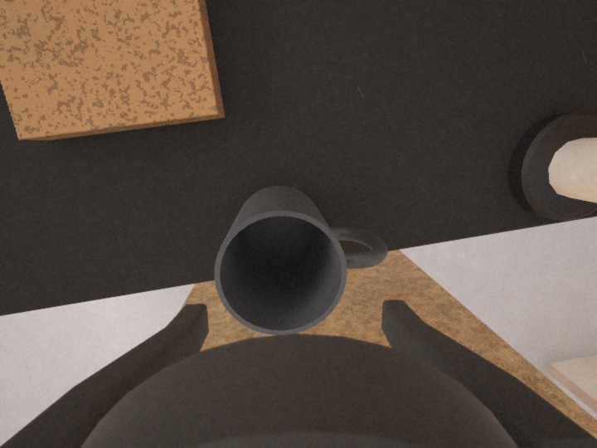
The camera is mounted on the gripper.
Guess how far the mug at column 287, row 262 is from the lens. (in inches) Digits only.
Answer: 11.7
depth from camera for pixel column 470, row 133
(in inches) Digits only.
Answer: 11.3
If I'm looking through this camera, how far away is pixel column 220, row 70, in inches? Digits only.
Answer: 10.3
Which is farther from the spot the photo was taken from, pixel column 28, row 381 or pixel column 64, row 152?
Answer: pixel column 28, row 381
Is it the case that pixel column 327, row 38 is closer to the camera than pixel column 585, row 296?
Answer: yep
